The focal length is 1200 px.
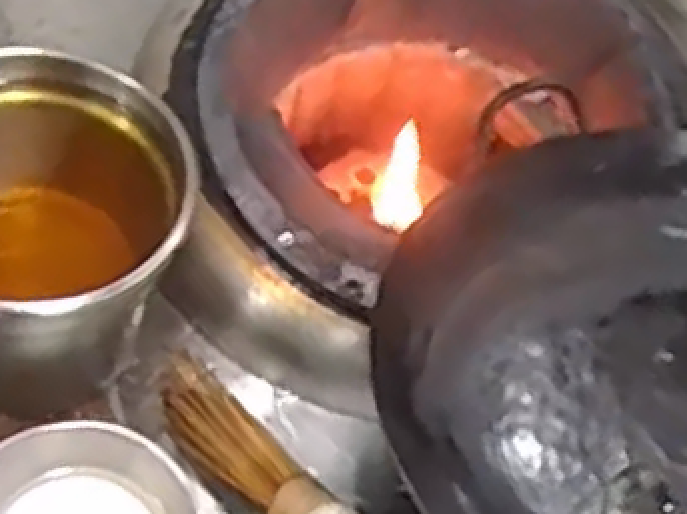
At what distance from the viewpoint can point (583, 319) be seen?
100.9 cm

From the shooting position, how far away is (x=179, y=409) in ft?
3.23

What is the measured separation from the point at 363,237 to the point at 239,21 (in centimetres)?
25.4

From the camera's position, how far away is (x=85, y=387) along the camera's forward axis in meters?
0.93

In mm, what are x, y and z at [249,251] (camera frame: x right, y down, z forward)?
(-82, -5, 1045)

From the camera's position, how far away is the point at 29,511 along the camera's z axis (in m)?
0.83

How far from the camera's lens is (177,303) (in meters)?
1.06

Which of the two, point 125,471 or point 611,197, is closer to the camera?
point 125,471

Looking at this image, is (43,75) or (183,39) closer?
(43,75)

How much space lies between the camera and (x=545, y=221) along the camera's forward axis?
993 millimetres

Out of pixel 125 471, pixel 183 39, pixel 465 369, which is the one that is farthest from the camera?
pixel 183 39

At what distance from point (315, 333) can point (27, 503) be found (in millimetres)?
363

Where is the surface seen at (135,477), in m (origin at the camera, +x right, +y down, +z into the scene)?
(-0.148, 0.158, 0.841)

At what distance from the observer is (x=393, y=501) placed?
101.7cm

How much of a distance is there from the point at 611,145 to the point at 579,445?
9.37 inches

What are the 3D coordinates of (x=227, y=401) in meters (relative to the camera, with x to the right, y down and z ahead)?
(-0.094, 0.117, 0.969)

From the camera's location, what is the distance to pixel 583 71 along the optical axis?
4.075 ft

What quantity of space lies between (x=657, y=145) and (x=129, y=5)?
0.60 m

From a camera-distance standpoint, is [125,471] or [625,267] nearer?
[125,471]

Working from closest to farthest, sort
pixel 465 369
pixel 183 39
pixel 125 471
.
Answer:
1. pixel 125 471
2. pixel 465 369
3. pixel 183 39

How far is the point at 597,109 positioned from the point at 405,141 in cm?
18.9

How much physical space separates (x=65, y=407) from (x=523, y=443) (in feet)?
1.17

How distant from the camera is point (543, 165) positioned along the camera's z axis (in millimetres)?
982
